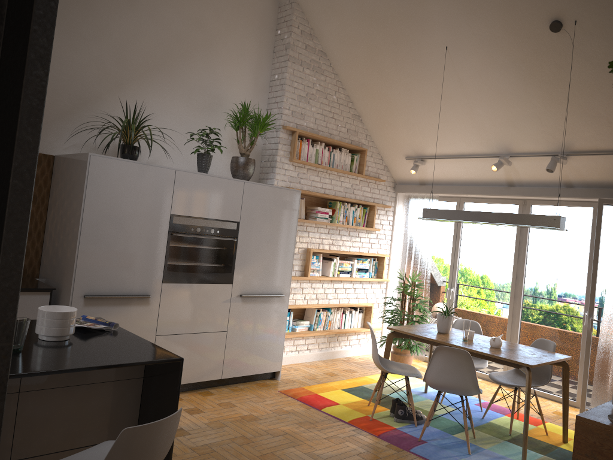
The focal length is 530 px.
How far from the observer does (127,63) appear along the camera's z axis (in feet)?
16.6

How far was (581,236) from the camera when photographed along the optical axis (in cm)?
594

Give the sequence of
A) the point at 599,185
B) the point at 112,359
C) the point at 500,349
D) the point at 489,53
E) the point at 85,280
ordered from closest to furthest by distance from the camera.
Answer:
the point at 112,359, the point at 85,280, the point at 500,349, the point at 489,53, the point at 599,185

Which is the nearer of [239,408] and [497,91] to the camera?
[239,408]

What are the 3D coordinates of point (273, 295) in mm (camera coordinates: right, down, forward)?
(-331, 894, 5385)

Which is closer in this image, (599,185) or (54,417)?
(54,417)

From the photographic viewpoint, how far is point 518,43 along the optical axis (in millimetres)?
4956

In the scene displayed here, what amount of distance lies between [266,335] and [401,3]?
11.9ft

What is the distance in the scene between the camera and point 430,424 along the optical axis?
4.66 meters

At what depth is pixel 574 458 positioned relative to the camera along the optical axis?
7.13 ft

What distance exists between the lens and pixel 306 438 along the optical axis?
4091 mm

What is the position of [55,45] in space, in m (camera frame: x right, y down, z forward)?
(-2.18, -1.41, 4.62)

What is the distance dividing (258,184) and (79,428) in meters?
3.03

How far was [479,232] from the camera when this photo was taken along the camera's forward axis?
6835mm

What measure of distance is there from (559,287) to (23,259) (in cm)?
658

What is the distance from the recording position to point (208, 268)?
4870 mm

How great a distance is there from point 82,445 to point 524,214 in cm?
376

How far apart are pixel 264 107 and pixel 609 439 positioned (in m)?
4.93

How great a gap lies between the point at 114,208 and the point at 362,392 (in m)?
3.05

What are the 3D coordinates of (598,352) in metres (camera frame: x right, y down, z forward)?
(2.93, 1.45, 5.31)

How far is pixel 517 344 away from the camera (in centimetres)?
491

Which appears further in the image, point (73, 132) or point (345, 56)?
point (345, 56)

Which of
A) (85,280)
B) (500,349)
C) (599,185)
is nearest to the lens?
(85,280)
